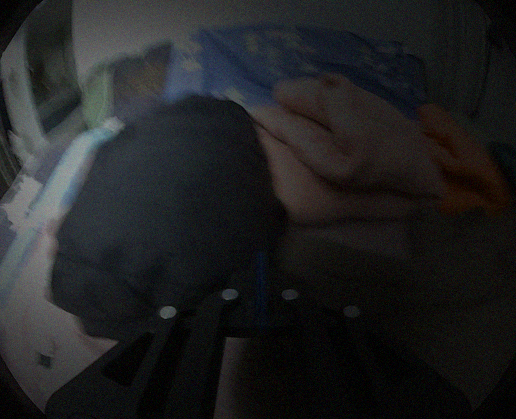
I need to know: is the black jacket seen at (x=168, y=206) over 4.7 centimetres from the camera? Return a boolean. True
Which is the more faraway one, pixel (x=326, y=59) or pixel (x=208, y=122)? Pixel (x=326, y=59)
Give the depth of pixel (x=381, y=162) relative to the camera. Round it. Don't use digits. Fifteen centimetres
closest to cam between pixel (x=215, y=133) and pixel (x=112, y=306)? Pixel (x=112, y=306)
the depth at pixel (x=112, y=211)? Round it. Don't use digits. Eleven centimetres
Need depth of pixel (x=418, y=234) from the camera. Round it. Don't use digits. Seventeen centimetres
